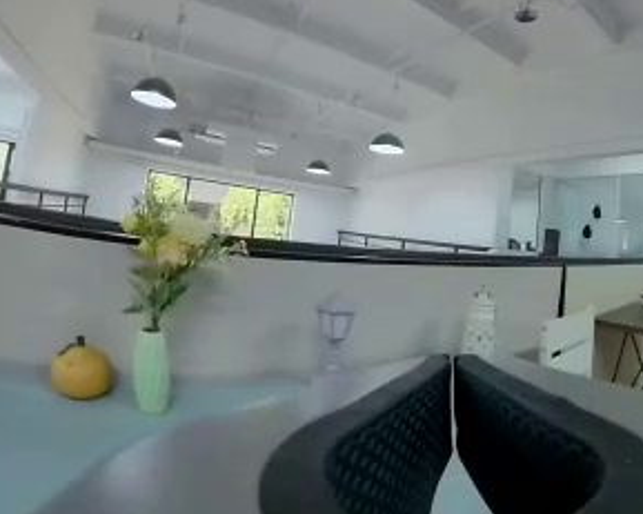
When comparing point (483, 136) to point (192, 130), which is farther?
point (192, 130)

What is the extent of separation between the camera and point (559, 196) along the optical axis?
13.962 ft

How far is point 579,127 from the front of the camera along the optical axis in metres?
2.953

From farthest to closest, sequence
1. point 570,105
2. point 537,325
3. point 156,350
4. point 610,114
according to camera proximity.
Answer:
point 570,105, point 610,114, point 537,325, point 156,350

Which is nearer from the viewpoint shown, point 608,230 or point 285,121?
point 608,230

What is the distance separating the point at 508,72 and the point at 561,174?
182.2cm

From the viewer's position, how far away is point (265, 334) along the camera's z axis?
71.5 centimetres

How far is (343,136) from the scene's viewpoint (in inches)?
241.33

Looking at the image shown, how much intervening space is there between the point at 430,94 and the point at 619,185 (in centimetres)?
334.7

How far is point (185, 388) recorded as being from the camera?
618 millimetres

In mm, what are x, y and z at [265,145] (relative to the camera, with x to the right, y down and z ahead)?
(-981, -1802, 5575)

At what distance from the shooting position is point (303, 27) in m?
3.748

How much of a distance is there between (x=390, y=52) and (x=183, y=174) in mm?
3951

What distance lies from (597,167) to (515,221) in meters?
1.518

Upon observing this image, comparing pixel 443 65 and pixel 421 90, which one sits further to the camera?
pixel 421 90

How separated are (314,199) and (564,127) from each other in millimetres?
3901

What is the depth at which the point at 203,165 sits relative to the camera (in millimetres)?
5842

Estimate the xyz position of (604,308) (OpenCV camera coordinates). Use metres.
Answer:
(1.357, 0.327, 1.285)

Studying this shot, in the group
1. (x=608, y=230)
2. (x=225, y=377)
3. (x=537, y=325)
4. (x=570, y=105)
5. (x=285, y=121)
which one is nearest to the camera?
(x=225, y=377)

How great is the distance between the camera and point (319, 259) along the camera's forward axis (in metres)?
0.745

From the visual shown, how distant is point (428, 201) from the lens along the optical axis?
17.555 feet

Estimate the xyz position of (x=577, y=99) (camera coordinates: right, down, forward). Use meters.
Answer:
(3.020, -1.895, 2.933)

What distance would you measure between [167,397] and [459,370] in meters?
0.563
